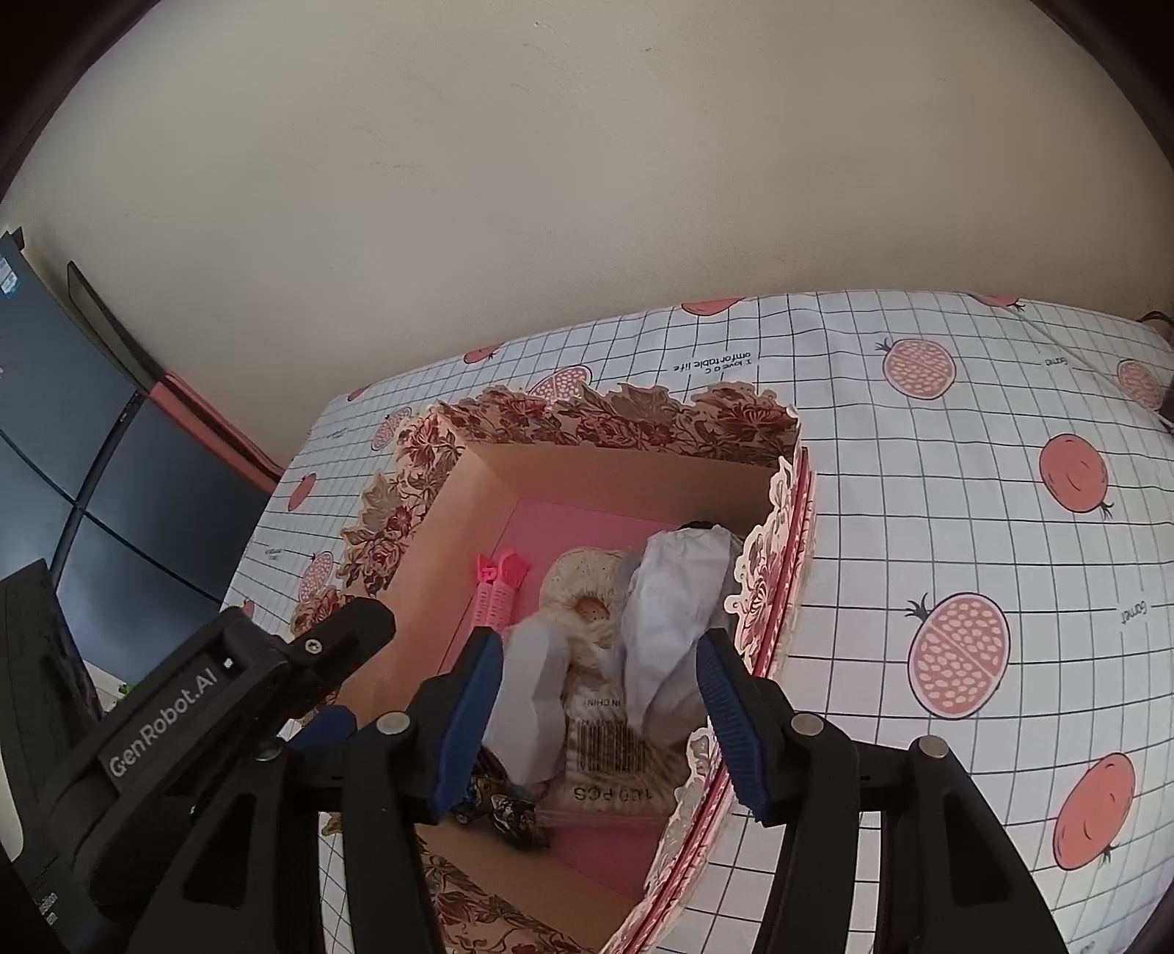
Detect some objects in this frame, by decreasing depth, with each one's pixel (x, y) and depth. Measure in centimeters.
beige round object: [580, 581], 25.6 cm
dark patterned cloth: [490, 794], 20.7 cm
floral cardboard box: [733, 456], 20.1 cm
white plastic object: [525, 732], 20.1 cm
clear plastic packet: [610, 775], 18.9 cm
white plastic object: [683, 578], 16.7 cm

